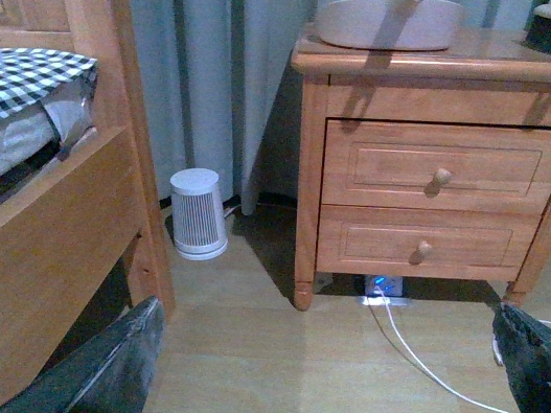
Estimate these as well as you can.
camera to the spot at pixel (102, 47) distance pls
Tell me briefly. I'd say 21 in.
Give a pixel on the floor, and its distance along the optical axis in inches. (272, 388), 27 in
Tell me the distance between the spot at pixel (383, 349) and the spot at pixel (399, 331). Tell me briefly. About 2 in, straight-line.
